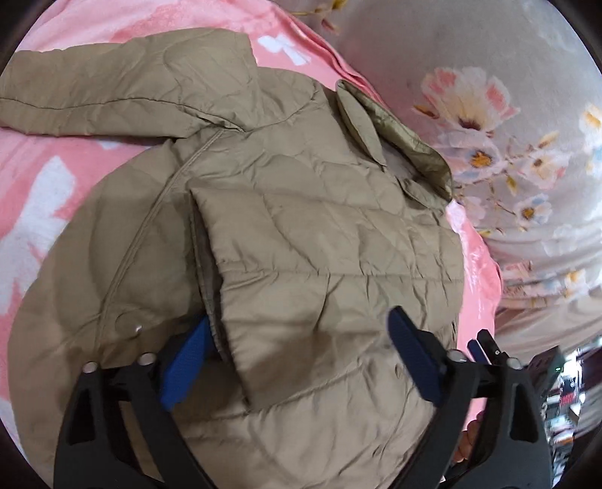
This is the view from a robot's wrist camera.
- The point at column 348, row 52 nearer to the lens than the snap button @ column 138, row 329?
- no
- Could you check if the point at column 189, row 69 is closer to the camera than 7.5 cm?
- no
- Assess if the point at column 382, row 157 is at a larger distance from the camera than the point at column 111, row 302.
- yes
